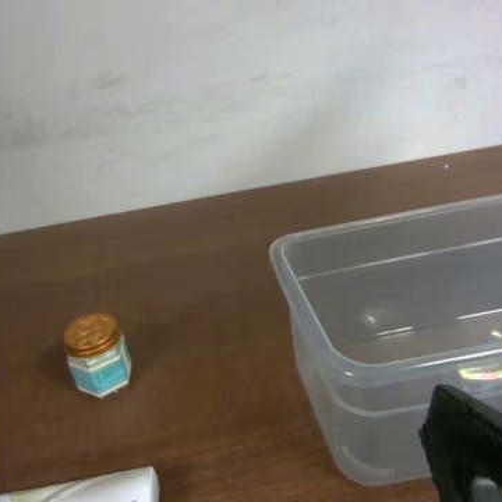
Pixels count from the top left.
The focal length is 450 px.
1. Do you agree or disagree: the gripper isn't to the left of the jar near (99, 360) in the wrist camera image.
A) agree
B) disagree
A
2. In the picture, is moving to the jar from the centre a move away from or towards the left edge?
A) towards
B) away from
A
